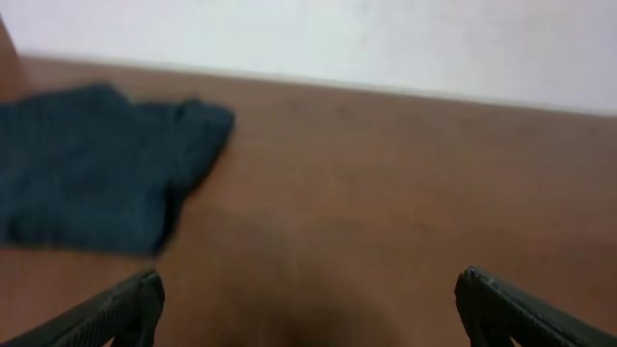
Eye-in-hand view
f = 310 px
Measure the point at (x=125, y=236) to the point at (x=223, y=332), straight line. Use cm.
10.8 cm
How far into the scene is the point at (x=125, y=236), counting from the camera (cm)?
24.7 cm
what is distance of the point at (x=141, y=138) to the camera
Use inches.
13.1 in
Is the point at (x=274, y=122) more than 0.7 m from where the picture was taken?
No
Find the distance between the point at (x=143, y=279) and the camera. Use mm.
85 mm
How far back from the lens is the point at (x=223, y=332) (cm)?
22.4 cm
